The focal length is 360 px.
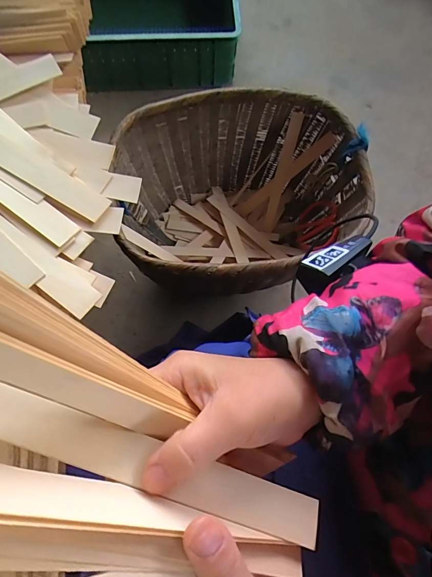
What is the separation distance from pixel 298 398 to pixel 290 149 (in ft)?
1.988

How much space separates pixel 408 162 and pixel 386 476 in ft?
2.600

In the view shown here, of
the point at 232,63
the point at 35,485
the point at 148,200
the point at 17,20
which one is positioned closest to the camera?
the point at 35,485

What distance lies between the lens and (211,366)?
203mm

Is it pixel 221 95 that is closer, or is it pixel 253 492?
pixel 253 492

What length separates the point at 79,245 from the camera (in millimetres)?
275

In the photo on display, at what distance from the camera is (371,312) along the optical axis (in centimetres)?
22.7

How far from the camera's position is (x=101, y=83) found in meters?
0.939

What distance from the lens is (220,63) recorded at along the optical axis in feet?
2.859

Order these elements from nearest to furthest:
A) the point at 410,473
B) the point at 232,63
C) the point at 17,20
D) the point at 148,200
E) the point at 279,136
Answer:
the point at 410,473 → the point at 17,20 → the point at 279,136 → the point at 148,200 → the point at 232,63

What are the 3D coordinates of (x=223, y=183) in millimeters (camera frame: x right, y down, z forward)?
(16, -227, 776)

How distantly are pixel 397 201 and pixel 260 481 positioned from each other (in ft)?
2.749

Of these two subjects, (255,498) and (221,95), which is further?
(221,95)

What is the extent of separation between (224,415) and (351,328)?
0.092 metres

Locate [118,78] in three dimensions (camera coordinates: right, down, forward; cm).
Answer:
(-25.0, -53.9, 92.0)

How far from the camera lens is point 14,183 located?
28.0cm

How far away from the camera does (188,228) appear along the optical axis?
76.1 centimetres

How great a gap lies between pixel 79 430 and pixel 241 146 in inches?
25.07

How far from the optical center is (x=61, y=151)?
11.78 inches

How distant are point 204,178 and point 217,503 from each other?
67.1 cm

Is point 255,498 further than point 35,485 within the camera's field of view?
Yes

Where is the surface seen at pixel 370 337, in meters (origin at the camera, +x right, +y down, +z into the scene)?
(0.091, 0.029, 0.212)

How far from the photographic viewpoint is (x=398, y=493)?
29.1cm
